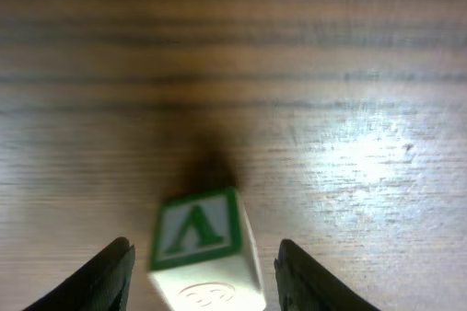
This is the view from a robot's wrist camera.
<question>I need to know whether the block is less than 0.027 metres from the hand's fingertips. Yes or no?</question>
<answer>Yes.</answer>
